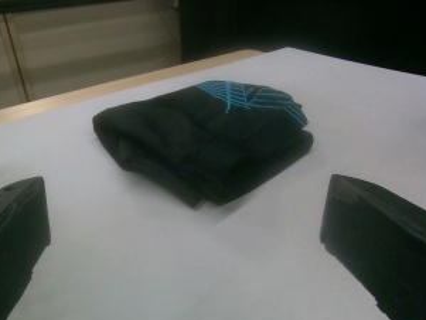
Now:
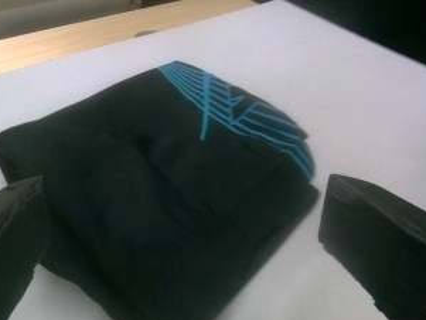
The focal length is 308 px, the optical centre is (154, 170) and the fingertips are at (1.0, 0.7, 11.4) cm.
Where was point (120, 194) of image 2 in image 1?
[175, 129]
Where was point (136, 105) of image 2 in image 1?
[181, 101]
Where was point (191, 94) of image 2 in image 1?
[218, 94]
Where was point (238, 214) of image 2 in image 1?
[251, 140]
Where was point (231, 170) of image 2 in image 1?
[245, 122]
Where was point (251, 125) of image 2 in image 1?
[259, 102]
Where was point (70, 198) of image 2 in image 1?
[145, 133]
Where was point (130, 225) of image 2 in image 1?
[182, 139]
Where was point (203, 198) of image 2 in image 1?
[227, 134]
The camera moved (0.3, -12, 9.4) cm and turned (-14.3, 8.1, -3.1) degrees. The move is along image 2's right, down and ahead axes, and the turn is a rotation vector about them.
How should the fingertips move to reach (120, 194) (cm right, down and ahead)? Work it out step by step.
Match in image 1: (175, 129)
Lens distortion: small
Corrected for the turn = (175, 129) rotated by (14.3, -8.1, 3.1) degrees = (136, 46)
Parallax in y = 46 - 194 = -148 px
Pixels from centre = 46 - 170 = -124 px
Depth = (focal length * move down - pixels from centre * move ahead) / parallax = (308 * (-12) - (-124) * 9.4) / (-148) = (-3696 - (-1165.6)) / (-148) = -2530.4 / (-148) = 17.1 cm
Right of the camera = (x - centre x) * depth / focal length = (120 - 154) * 17.1 / 308 = -1.9 cm
Down from the camera = (y - centre y) * depth / focal length = (194 - 170) * 17.1 / 308 = 1.3 cm
From the fingertips = (right, down, depth) - fingertips = (-1.9, 1.3, 17.1) - (1.0, 0.7, 11.4) = (-2.9, 0.6, 5.7) cm
Would closing now pinch that exact spot? no
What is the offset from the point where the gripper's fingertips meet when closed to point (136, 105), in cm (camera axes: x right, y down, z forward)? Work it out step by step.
Match in image 1: (181, 101)
Lens distortion: small
Corrected for the turn = (181, 101) rotated by (14.3, -8.1, 3.1) degrees = (144, 14)
Parallax in y = 14 - 105 = -91 px
Pixels from centre = 14 - 170 = -156 px
Depth = (focal length * move down - pixels from centre * move ahead) / parallax = (308 * (-12) - (-156) * 9.4) / (-91) = (-3696 - (-1466.4)) / (-91) = -2229.6 / (-91) = 24.5 cm
Right of the camera = (x - centre x) * depth / focal length = (136 - 154) * 24.5 / 308 = -1.4 cm
Down from the camera = (y - centre y) * depth / focal length = (105 - 170) * 24.5 / 308 = -5.2 cm
From the fingertips = (right, down, depth) - fingertips = (-1.4, -5.2, 24.5) - (1.0, 0.7, 11.4) = (-2.4, -5.9, 13.1) cm
Would closing now pinch that exact spot? no
